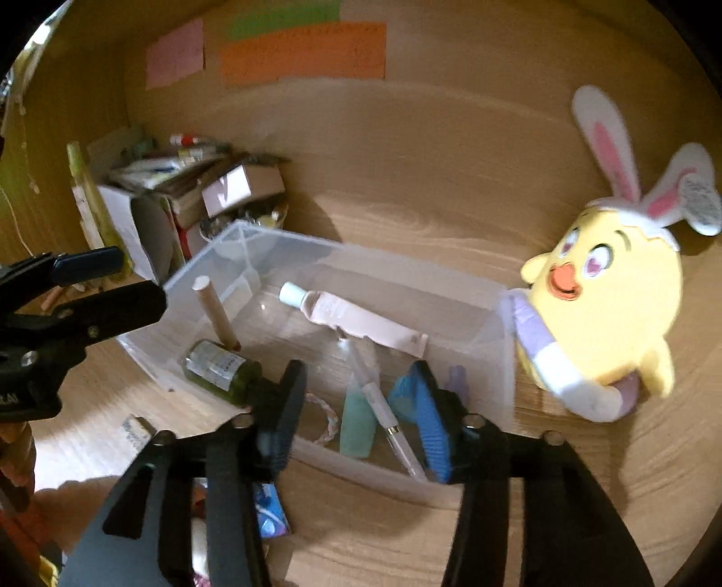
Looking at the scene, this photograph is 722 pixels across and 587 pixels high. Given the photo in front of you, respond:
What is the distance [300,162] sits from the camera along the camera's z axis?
29.8 cm

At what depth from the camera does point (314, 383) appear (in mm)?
223

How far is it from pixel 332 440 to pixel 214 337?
0.485 feet

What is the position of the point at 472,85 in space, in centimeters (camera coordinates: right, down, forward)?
(10.7, -19.5, 18.1)

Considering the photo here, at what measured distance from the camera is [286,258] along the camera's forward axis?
26.0 cm

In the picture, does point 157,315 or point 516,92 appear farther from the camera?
point 516,92

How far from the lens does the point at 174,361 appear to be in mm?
202

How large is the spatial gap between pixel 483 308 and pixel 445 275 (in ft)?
0.156

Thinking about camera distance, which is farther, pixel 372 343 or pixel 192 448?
pixel 372 343

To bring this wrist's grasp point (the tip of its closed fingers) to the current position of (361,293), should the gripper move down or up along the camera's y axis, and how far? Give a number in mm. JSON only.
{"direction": "up", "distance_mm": 42}

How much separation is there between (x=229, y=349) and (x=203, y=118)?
0.318 m

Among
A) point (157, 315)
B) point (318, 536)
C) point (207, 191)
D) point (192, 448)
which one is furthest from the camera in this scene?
point (207, 191)

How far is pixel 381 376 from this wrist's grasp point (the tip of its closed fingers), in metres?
0.103

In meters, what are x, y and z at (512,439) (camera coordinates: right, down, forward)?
(0.050, 0.045, 0.071)

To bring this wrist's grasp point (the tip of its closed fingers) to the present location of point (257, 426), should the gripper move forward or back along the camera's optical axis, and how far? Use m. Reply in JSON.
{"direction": "back", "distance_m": 0.057}

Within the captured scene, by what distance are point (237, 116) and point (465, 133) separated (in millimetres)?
270

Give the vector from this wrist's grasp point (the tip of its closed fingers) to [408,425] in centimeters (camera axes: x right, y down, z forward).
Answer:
(3.9, 6.0, 6.7)

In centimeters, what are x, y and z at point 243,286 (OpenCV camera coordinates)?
(-11.9, -1.4, 27.9)

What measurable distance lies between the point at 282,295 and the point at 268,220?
93 millimetres

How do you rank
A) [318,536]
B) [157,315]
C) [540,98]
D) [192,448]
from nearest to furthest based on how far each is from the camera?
[192,448]
[157,315]
[318,536]
[540,98]

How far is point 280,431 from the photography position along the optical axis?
0.072 metres

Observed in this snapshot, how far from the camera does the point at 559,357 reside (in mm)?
150

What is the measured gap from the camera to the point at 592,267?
5.72 inches

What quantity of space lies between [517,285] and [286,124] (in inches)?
13.17

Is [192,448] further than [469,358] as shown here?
No

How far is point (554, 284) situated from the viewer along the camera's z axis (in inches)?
7.14

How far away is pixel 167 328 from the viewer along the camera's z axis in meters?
0.189
